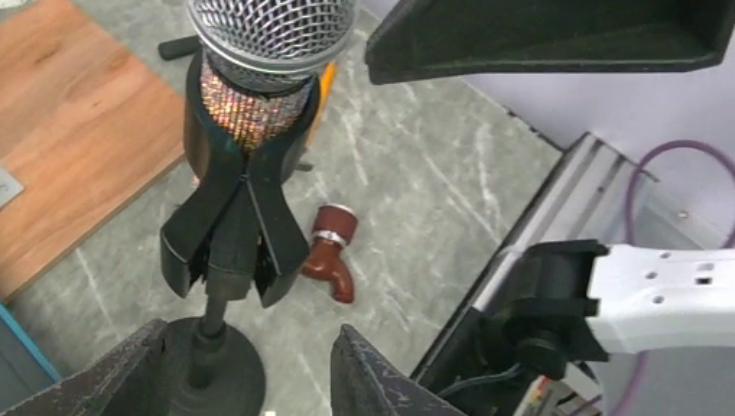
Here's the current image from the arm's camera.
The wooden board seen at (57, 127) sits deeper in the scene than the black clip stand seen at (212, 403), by 7.1 cm.
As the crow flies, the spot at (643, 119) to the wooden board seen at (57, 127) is 58.1 cm.
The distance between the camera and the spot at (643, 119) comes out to 69.5 cm.
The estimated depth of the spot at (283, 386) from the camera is 50.2 cm.
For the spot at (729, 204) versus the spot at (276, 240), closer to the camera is the spot at (276, 240).
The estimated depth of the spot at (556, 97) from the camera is 73.0 cm.
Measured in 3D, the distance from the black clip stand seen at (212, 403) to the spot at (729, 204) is 56.9 cm.
